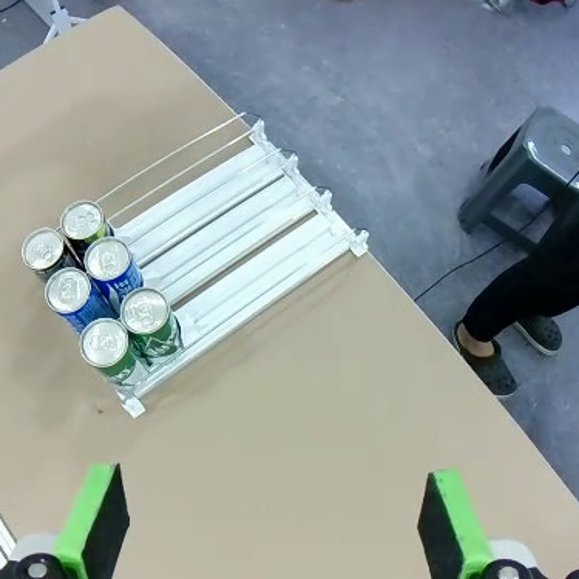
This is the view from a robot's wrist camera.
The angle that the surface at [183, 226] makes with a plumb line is 89°.
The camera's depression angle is 69°.
